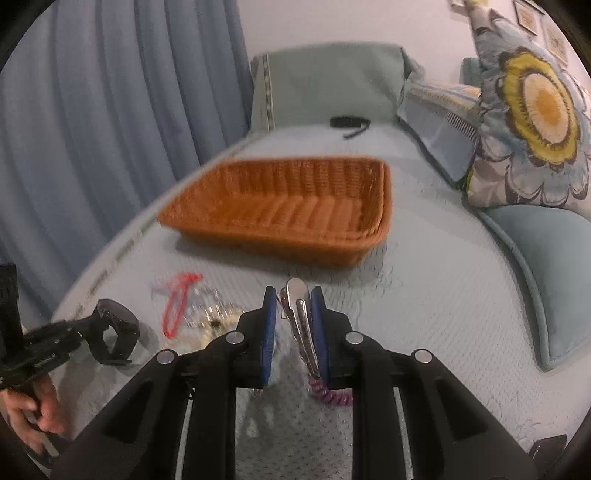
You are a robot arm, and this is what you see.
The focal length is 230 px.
Input: Which is closest to the camera between the spot at pixel (400, 336) and the spot at pixel (371, 219)?
Output: the spot at pixel (400, 336)
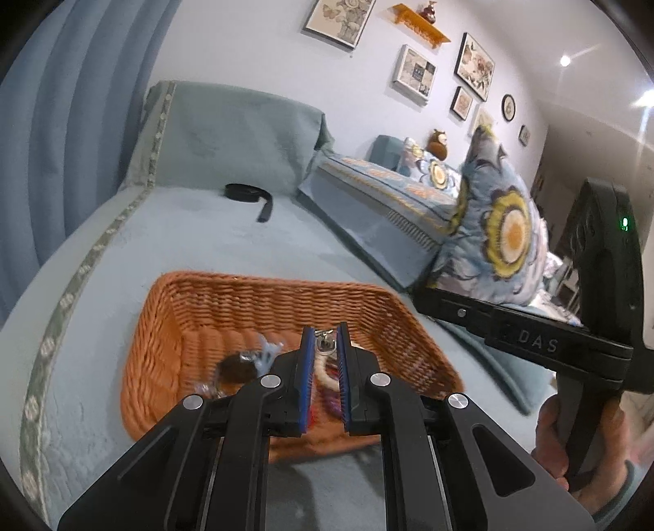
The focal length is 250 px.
Input: Which is closest to the camera between the spot at pixel (380, 321) and the spot at pixel (421, 244)?
Output: the spot at pixel (380, 321)
